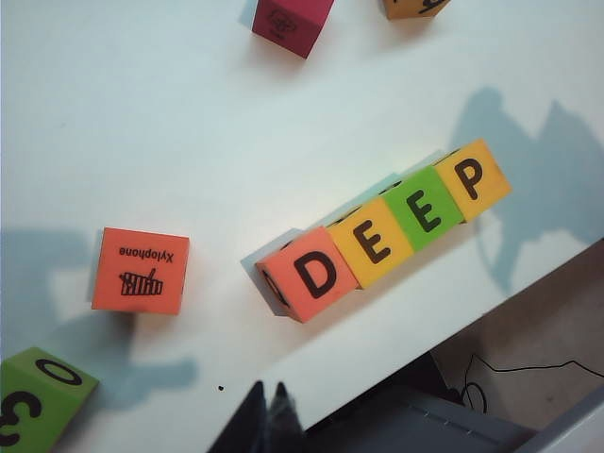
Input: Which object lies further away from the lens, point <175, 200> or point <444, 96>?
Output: point <444, 96>
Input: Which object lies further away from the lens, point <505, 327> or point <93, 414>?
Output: point <505, 327>
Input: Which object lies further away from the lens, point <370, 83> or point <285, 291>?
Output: point <370, 83>
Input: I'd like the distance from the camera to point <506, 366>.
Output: 1253 mm
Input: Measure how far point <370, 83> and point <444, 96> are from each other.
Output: 74 mm
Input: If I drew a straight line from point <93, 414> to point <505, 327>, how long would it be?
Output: 1216 mm
